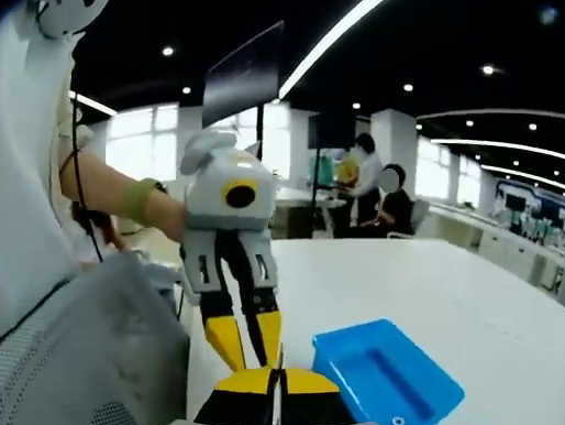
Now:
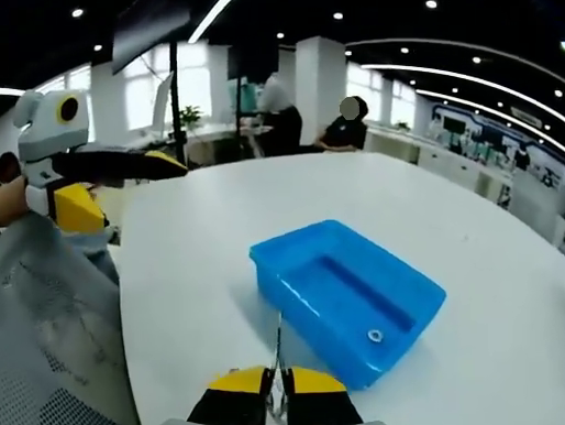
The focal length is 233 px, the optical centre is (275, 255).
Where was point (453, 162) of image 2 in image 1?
[511, 245]
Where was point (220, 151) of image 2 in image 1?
[293, 217]
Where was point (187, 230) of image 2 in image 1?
hidden
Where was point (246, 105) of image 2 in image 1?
[323, 177]
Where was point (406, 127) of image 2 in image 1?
[471, 206]
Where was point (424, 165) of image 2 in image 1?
[483, 251]
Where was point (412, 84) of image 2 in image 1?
[477, 159]
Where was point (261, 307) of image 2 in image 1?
hidden
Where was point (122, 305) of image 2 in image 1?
[192, 354]
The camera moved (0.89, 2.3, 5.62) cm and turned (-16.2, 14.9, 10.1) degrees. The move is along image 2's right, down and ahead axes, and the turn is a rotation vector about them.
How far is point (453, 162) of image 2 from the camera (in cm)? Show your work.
Same point in image 1: (511, 245)
Lens distortion: too large to triangulate
Estimated depth ≈ 180.0 cm
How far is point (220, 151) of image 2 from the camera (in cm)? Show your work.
Same point in image 1: (293, 217)
Lens distortion: too large to triangulate
Estimated depth ≈ 248.0 cm
